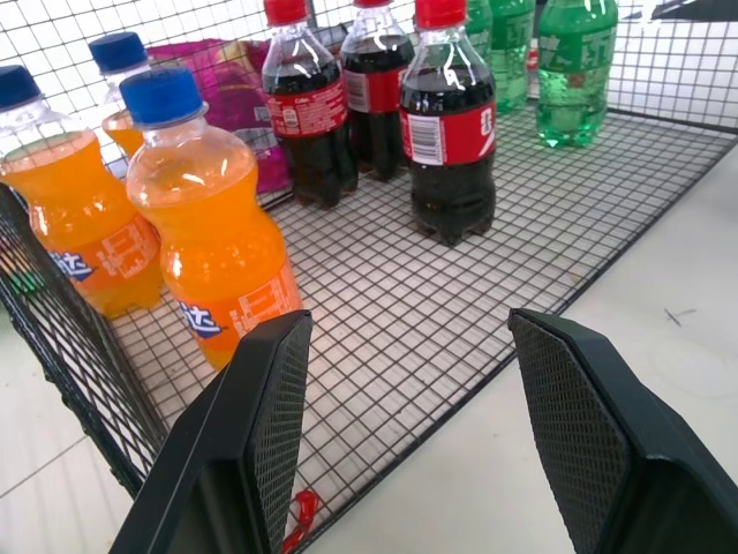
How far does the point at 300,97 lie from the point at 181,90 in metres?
0.16

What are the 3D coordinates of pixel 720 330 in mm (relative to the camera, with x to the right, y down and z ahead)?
(188, 26, 236)

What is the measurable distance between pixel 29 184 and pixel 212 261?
131 millimetres

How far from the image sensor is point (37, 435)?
256mm

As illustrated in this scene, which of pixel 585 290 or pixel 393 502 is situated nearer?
pixel 393 502

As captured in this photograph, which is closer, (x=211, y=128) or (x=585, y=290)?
(x=211, y=128)

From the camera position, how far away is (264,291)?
0.23 m

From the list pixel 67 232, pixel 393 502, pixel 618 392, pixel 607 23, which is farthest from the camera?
pixel 607 23

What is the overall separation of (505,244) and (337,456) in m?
0.19

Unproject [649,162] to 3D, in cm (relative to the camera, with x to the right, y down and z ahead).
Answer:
(23.8, -10.1, 37.5)

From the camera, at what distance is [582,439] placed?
0.07m

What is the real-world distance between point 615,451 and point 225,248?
0.592 ft

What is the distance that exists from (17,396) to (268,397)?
297 mm

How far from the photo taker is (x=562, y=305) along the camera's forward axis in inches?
10.33

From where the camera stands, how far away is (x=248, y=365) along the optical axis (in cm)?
7.4

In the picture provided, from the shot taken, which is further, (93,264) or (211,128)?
(93,264)

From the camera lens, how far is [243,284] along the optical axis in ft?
0.71

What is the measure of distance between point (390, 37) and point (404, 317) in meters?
0.22

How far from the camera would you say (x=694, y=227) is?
0.30m

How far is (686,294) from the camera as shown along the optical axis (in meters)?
0.26

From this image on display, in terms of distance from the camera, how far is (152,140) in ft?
0.60

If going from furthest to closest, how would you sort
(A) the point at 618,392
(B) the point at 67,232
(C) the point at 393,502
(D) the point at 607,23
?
1. (D) the point at 607,23
2. (B) the point at 67,232
3. (C) the point at 393,502
4. (A) the point at 618,392

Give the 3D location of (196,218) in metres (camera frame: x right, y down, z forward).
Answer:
(-0.074, -0.027, 0.195)
